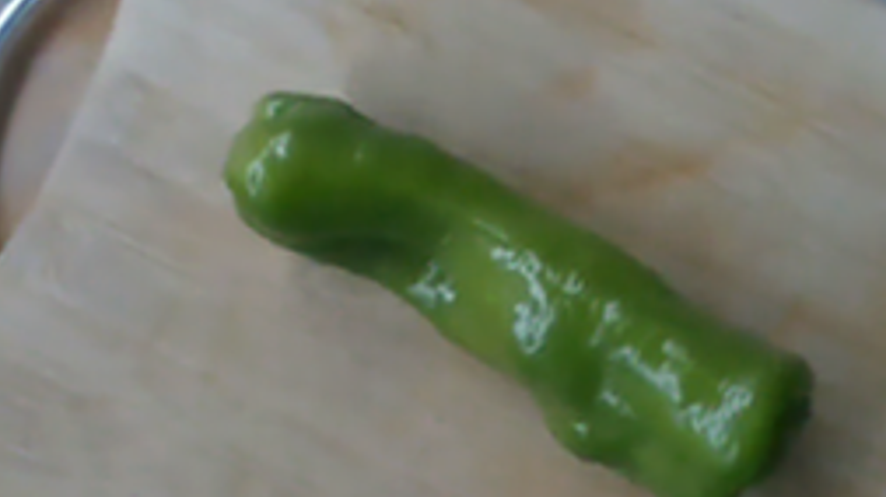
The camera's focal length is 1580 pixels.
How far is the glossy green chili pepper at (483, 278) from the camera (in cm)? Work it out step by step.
Real size ~ 14.0 cm
Edges: (245, 130), (777, 462)
Apparent size = sqrt((777 - 245)**2 + (462 - 130)**2) = 627 px
Distance = focal length * real size / apparent size = 1580 * 14.0 / 627 = 35.3 cm
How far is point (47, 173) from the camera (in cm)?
40.9
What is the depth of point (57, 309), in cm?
40.0
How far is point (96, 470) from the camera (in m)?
0.41
